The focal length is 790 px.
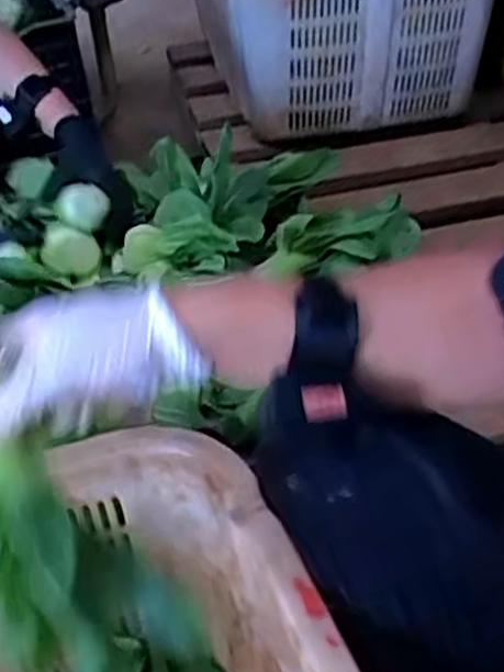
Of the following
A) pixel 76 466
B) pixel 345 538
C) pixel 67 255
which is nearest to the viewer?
pixel 345 538

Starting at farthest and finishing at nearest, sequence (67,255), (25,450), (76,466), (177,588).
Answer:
(67,255) → (177,588) → (76,466) → (25,450)

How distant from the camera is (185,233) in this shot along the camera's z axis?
2.588 ft

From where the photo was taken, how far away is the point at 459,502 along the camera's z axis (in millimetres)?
451

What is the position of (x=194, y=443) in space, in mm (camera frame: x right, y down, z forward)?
(-40, 75, 549)

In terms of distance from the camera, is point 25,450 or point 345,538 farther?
point 345,538

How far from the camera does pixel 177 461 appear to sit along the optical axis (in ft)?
1.813

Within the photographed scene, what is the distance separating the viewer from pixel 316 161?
1016mm

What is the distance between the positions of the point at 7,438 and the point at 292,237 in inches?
21.54

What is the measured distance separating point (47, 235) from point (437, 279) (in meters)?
0.624

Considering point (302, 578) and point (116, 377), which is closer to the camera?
point (116, 377)

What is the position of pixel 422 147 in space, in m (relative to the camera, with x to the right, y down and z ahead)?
(0.291, -0.322, 1.355)

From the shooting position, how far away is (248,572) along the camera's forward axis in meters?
0.507

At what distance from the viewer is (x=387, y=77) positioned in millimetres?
1288

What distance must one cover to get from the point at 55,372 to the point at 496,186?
39.50 inches

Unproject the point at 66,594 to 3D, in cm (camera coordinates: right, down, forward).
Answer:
(-9.0, 12.6, 37.9)

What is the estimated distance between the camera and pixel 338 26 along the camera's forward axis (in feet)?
3.970

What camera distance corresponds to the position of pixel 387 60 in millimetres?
1268

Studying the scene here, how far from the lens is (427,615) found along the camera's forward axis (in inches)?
17.83

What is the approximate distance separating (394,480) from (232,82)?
3.573 feet

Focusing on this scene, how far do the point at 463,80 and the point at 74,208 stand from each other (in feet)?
2.450

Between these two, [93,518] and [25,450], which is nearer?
[25,450]

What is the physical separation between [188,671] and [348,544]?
0.941ft
